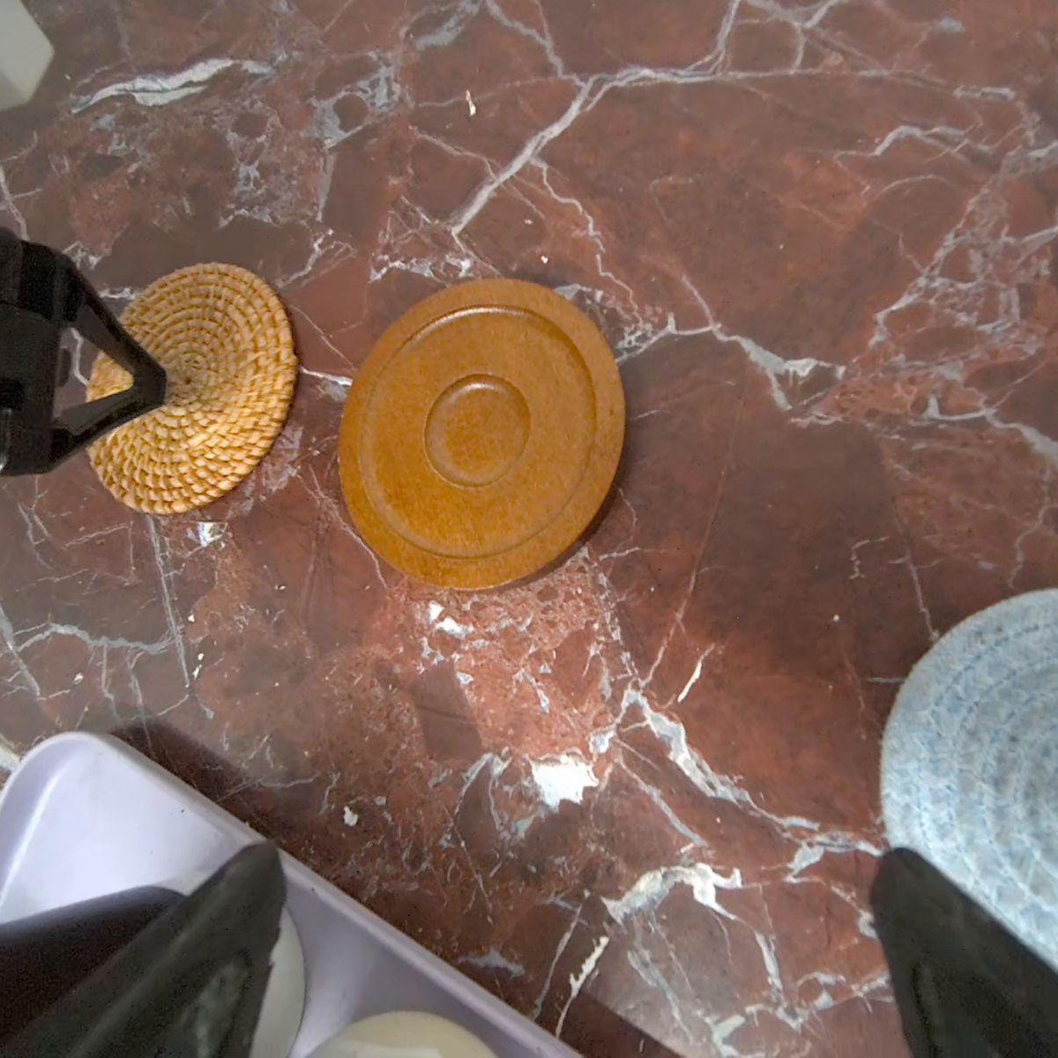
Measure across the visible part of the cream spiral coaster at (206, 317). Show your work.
Real span ≈ 10.5 cm
Edges: (168, 513), (229, 265)
Span in the image = √((229 − 168)² + (513 − 265)²) = 255 px
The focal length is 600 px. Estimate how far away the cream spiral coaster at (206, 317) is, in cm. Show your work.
Distance from the camera = focal length × real span ÷ span in the image = 600 × 10.5 ÷ 255 = 24.7 cm
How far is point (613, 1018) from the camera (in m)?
0.180
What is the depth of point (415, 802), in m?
0.206
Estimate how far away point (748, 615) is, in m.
0.191
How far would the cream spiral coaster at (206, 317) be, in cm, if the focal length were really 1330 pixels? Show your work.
Distance from the camera = focal length × real span ÷ span in the image = 1330 × 10.5 ÷ 255 = 54.8 cm
